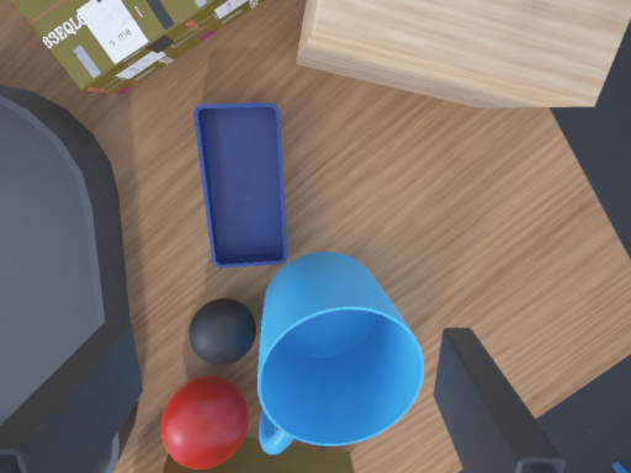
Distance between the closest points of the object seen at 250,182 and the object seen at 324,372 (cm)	0.7cm
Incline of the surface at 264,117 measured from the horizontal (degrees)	0 deg
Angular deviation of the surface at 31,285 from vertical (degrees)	90 deg
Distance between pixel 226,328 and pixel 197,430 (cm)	6.2cm
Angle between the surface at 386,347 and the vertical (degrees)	2 deg
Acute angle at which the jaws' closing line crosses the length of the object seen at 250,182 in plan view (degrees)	88 deg
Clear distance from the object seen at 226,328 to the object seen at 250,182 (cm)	2.0cm
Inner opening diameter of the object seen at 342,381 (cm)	8.0cm
